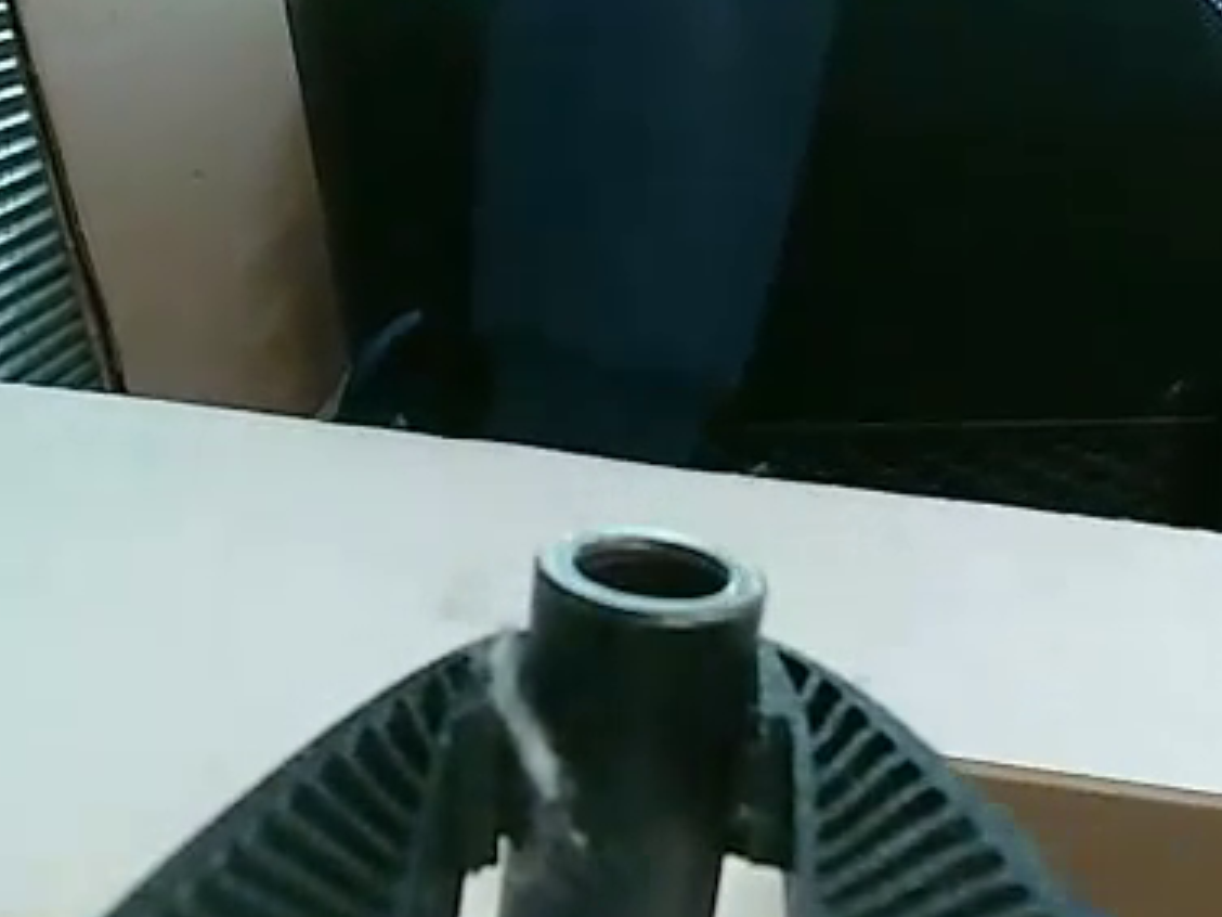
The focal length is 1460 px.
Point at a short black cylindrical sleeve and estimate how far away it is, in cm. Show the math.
Location: (635, 785)
Edge pixels: (517, 764), (747, 775)
Apparent size = sqrt((747 - 517)^2 + (775 - 764)^2) = 230 px
Physical size: about 2.0 cm
Depth = focal length * physical size / apparent size = 1460 * 2.0 / 230 = 12.7 cm
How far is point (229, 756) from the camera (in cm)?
36.1
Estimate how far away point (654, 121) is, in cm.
51.7
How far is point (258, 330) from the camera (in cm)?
164.3
